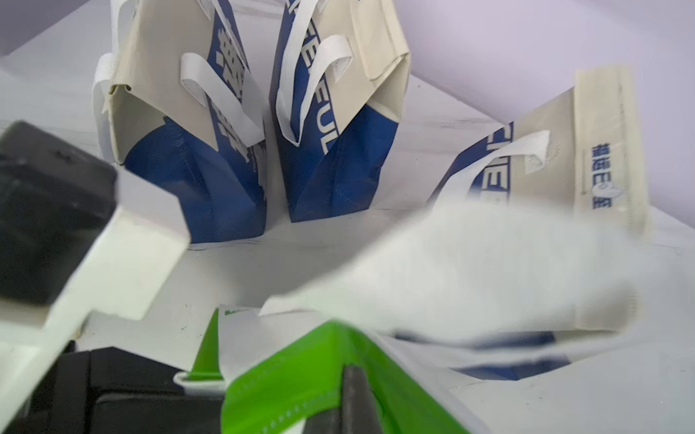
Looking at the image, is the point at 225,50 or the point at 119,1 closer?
the point at 119,1

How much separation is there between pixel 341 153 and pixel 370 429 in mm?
305

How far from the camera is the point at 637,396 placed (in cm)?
44.6

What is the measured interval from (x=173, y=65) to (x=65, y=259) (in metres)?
0.19

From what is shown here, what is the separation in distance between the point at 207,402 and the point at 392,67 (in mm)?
206

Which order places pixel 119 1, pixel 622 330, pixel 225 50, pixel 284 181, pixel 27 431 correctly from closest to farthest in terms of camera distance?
pixel 27 431 < pixel 622 330 < pixel 119 1 < pixel 225 50 < pixel 284 181

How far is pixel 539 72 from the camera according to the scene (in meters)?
0.51

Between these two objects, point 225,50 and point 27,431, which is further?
point 225,50

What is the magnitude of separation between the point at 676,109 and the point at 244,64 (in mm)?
582

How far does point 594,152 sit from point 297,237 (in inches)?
12.53

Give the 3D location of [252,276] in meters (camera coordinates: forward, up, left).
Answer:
(0.405, -0.067, 0.117)

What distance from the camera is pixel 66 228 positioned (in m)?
0.07

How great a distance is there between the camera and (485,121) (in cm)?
57.4

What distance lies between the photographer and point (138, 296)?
85 millimetres

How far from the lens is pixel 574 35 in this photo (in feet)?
1.48

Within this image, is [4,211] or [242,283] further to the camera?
[242,283]

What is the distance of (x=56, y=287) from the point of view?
7.5cm

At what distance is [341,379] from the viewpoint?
3.48 inches

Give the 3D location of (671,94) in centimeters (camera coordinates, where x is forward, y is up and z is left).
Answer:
(45.4, 15.7, -44.1)

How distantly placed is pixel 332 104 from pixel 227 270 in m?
0.23

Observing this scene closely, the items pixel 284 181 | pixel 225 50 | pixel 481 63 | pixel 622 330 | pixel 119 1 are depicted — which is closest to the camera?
pixel 622 330

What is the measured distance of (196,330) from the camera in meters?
0.37

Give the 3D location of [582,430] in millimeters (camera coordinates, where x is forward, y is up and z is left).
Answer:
(416, -237, -280)
